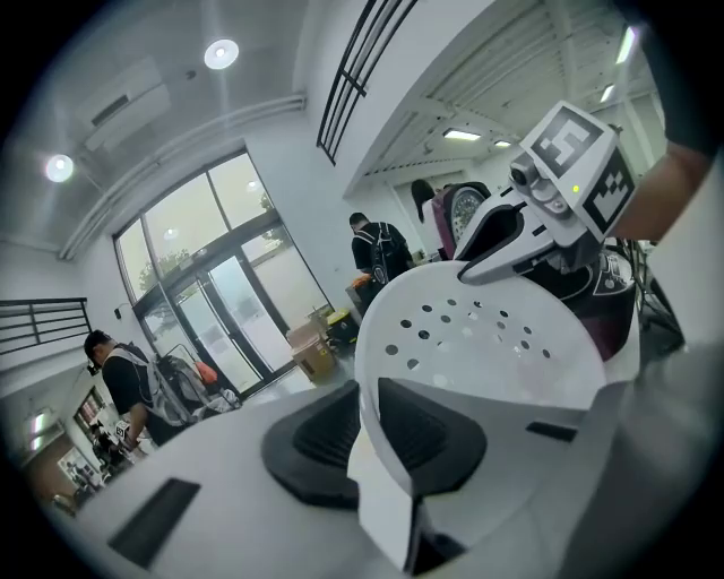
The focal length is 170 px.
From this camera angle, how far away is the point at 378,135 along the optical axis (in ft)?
5.149

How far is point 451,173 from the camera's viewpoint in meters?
4.143

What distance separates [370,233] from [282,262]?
2154mm

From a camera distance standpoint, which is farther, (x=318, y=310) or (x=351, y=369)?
(x=318, y=310)

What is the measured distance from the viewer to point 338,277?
3.037 meters

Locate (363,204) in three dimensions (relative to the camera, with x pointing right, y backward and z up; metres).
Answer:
(-0.028, -3.147, 1.754)

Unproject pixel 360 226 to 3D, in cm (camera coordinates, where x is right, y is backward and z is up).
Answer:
(-4.3, -146.3, 59.0)

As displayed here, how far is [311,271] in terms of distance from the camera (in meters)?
2.916

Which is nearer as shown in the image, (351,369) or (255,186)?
(351,369)

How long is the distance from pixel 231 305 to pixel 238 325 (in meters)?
0.359

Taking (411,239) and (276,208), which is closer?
(276,208)

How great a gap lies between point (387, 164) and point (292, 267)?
2764 mm

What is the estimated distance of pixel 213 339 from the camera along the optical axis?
7.851 feet

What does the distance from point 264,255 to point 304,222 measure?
93.6 cm

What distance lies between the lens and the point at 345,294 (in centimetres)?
308.3

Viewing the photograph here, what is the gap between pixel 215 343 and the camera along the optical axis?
7.898 ft

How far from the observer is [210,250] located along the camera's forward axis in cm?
236.3

